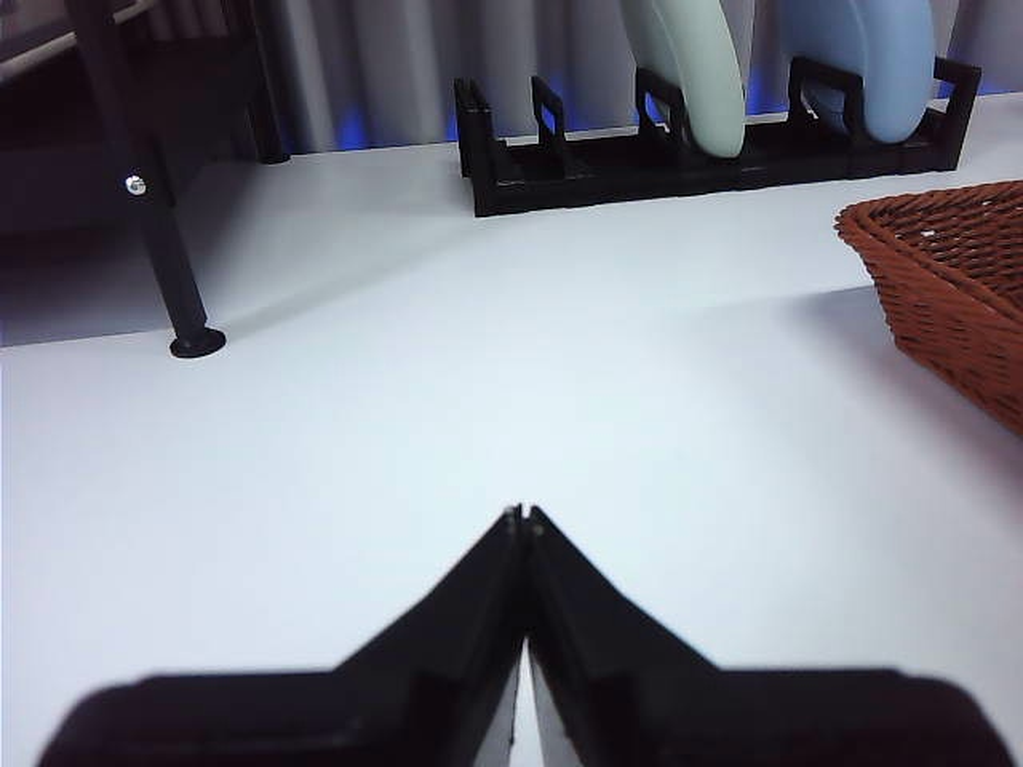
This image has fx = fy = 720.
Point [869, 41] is 10.6 cm above the table.
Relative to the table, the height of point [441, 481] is 0.0 cm.
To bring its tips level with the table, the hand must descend 10.7 cm.
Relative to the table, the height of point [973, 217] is 5.6 cm.
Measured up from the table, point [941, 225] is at 5.4 cm.
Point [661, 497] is 0.0 cm above the table.
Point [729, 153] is 3.1 cm above the table.
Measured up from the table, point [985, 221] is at 5.3 cm.
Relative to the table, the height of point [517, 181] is 2.1 cm.
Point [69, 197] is 9.5 cm above the table.
